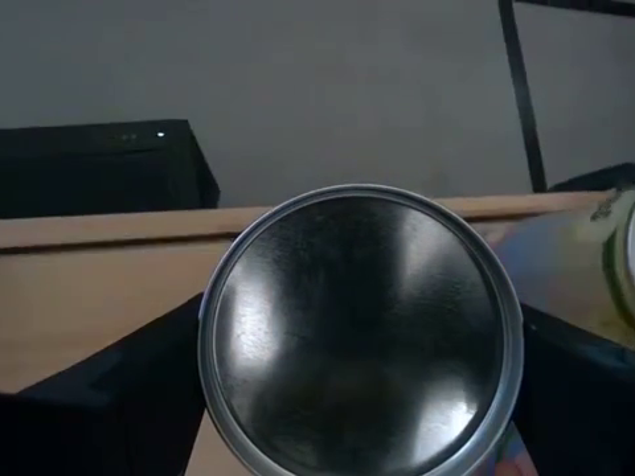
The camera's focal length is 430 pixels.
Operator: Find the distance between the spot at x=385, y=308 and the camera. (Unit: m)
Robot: That's 0.090 m.
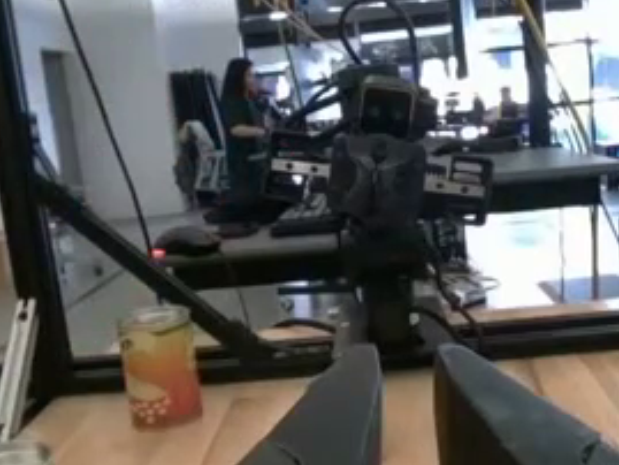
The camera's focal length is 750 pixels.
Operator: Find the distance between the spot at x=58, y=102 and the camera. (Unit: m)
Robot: That's 4.841 m.
